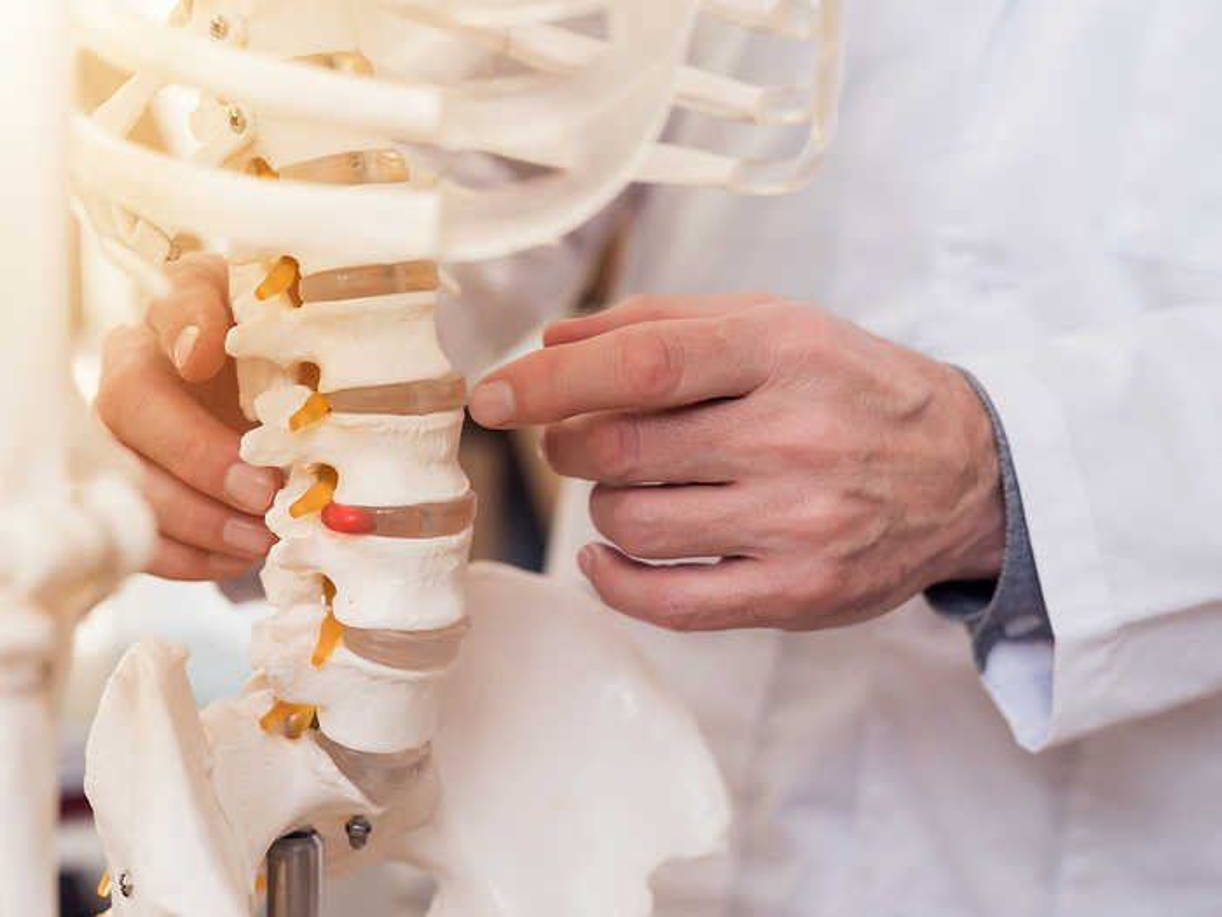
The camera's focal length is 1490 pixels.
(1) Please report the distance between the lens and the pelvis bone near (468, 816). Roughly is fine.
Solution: 499 millimeters
